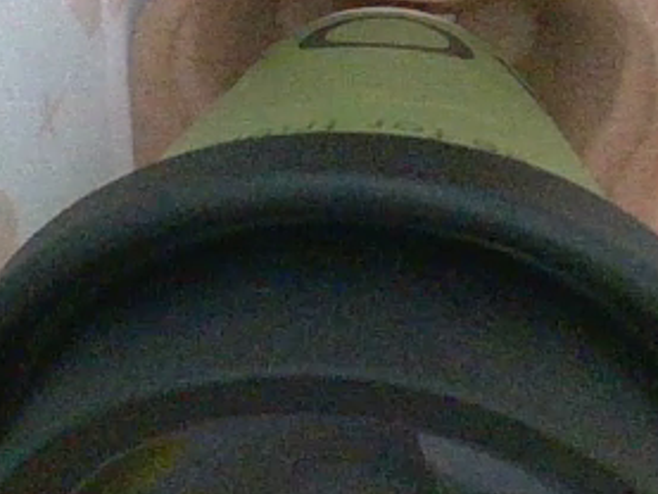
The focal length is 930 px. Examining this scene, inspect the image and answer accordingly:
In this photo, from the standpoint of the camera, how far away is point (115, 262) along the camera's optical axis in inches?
2.85

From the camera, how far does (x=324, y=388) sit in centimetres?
6.2

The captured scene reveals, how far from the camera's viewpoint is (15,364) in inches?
3.08

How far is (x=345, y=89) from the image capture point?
102mm

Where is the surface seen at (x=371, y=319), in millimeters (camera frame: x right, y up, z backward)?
(3, -5, -66)

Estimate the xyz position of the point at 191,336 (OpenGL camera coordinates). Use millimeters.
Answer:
(-10, -6, -66)

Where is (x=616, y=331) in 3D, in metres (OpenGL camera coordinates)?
(0.023, -0.007, -0.075)

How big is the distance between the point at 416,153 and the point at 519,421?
0.023 metres

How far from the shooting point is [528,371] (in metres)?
0.066

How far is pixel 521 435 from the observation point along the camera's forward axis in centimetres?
6.3

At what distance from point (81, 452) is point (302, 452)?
16 millimetres

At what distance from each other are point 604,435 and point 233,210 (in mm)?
32

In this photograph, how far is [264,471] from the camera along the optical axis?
68 mm

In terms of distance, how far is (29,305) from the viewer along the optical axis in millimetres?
74

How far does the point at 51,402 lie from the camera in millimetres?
69

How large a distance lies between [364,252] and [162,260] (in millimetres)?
16

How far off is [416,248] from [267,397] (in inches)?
0.69

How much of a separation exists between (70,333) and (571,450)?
0.040 m
